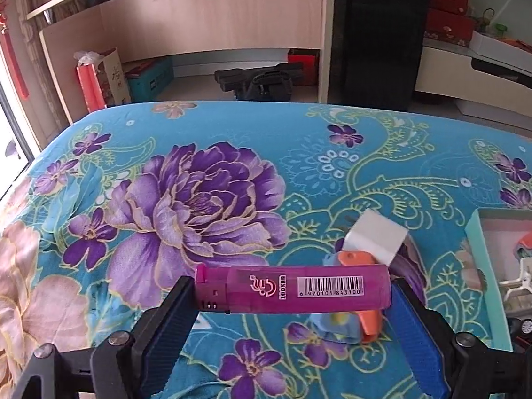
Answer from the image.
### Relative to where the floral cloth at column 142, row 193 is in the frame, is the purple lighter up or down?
down

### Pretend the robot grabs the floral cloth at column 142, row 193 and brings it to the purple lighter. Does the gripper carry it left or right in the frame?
right

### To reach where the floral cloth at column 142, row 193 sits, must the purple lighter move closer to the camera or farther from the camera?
farther

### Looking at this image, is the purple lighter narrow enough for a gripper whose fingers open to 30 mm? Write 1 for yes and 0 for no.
1

